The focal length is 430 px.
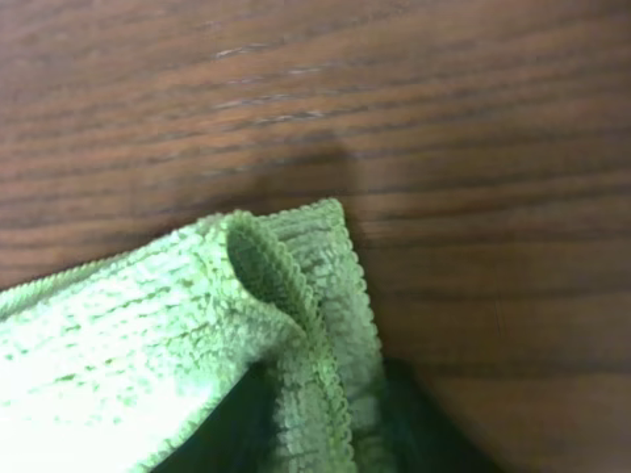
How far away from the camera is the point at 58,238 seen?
0.125 metres

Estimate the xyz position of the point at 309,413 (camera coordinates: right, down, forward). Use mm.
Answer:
(-1, 37, 90)

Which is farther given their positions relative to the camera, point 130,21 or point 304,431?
point 130,21

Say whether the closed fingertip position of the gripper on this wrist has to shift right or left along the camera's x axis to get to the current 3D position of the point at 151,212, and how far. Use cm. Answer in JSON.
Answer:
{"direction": "left", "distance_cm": 4.5}

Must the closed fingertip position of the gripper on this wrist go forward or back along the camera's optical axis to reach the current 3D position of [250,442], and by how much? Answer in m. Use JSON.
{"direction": "back", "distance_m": 0.029}

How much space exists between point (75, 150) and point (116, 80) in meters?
0.023

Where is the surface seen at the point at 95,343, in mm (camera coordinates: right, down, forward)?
(-54, 26, 106)

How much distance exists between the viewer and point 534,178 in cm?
8.8

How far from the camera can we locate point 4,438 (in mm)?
127

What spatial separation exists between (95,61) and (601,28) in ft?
0.412

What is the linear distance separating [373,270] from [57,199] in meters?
0.095

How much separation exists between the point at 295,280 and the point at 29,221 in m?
0.089

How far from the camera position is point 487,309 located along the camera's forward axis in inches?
3.58

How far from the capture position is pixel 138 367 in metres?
0.102

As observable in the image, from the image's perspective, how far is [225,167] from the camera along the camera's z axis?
0.357 ft

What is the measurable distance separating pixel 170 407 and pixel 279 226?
5.2 cm

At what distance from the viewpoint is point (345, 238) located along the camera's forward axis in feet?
0.321

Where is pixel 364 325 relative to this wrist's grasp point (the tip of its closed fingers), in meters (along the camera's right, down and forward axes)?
(0.010, -0.014, 0.001)

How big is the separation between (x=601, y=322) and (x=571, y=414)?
0.020 meters

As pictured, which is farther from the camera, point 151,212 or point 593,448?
point 151,212

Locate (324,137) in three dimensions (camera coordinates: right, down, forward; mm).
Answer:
(2, -23, 101)

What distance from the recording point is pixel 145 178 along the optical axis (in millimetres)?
116

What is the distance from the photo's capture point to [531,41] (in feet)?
0.287

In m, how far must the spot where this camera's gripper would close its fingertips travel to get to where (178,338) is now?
0.034
